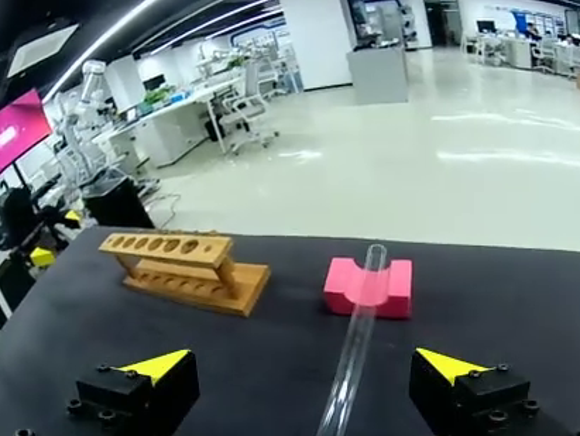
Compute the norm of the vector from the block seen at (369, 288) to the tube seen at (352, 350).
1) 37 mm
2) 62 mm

2)

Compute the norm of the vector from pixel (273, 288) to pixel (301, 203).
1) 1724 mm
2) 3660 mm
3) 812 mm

1)

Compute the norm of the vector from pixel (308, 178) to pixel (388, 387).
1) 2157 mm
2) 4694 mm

1)

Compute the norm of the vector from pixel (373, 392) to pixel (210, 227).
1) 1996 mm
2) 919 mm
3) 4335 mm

1)

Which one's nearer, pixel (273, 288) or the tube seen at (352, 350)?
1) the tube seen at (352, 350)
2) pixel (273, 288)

1)

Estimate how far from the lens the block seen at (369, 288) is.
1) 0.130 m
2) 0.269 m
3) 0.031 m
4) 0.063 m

2)

